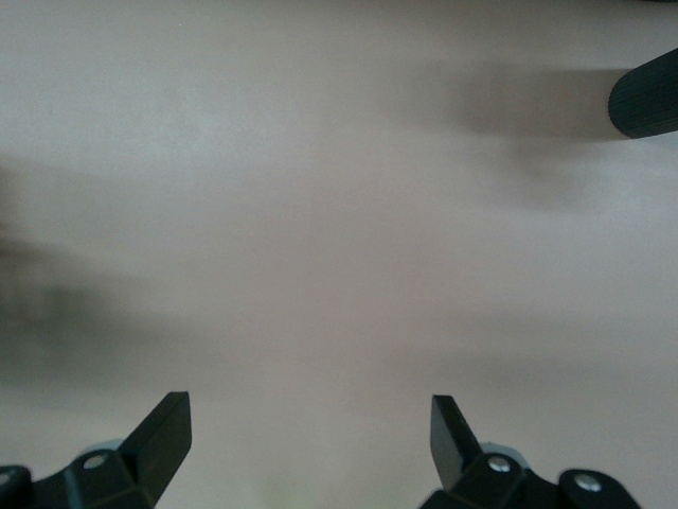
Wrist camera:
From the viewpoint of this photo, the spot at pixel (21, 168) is 24 inches away.
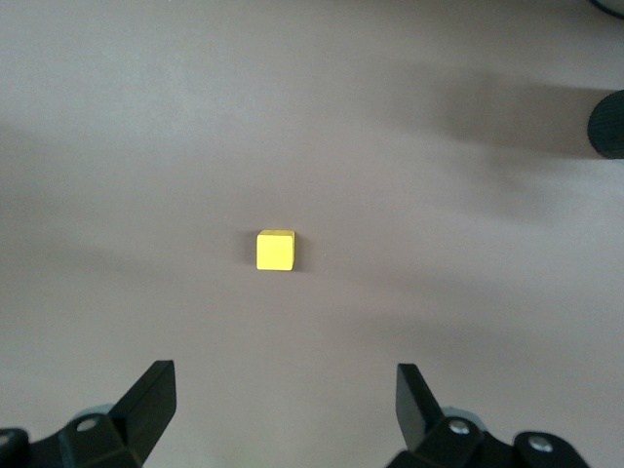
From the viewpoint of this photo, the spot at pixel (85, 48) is 21 inches away.
